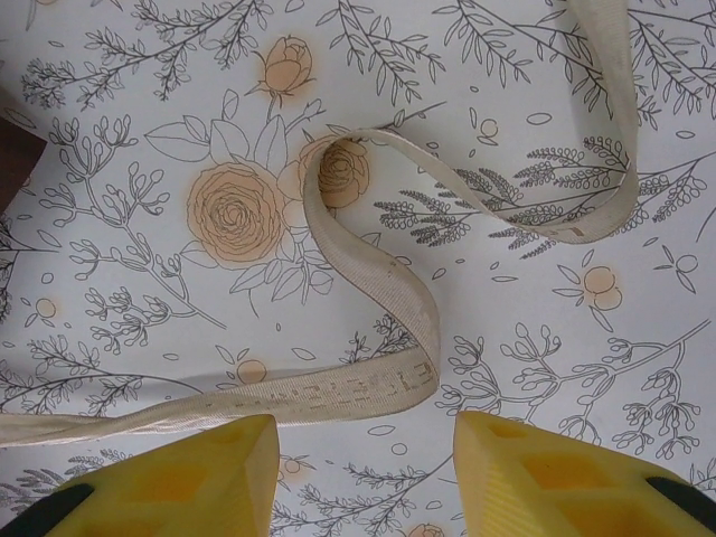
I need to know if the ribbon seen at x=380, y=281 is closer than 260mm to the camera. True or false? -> true
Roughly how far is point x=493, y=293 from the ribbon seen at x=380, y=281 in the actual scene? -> approx. 4.3cm
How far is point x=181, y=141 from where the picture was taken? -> approx. 16.3cm
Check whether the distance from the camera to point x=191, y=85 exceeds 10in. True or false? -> false
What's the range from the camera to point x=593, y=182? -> approx. 15.0cm
